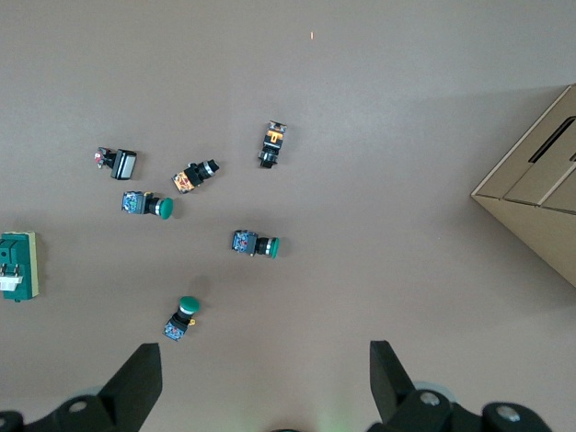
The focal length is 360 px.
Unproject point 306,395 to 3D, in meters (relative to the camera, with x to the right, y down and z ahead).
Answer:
(0.037, 0.352, 0.692)

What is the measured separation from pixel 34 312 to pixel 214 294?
34.8cm

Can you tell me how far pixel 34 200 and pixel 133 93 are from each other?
26.6cm

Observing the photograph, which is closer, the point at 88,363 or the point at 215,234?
the point at 215,234

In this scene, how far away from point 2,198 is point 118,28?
14.43 inches

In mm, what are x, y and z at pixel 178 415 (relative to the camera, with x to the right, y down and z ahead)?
(-219, 399, 702)

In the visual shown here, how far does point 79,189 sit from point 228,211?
26.8cm

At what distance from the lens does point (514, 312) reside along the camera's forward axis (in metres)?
0.659

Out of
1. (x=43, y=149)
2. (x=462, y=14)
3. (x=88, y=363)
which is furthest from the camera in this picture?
(x=88, y=363)

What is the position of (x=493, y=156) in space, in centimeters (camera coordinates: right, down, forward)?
(35.7, -10.3, 61.3)

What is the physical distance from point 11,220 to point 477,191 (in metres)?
0.831

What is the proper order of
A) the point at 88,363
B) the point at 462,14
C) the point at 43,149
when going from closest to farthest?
the point at 462,14, the point at 43,149, the point at 88,363

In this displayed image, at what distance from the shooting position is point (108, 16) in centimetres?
58.4

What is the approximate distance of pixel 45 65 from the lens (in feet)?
1.959

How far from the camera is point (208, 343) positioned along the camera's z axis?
67.6 centimetres

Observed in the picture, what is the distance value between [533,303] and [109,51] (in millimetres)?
878

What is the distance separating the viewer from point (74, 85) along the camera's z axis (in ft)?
1.975

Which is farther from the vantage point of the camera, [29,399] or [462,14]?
[29,399]

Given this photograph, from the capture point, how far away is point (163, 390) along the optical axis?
0.693m

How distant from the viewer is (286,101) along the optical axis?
60.3 cm

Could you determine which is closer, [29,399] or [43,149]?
[43,149]

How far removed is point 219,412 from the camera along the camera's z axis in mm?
699

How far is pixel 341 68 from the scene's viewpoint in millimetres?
593
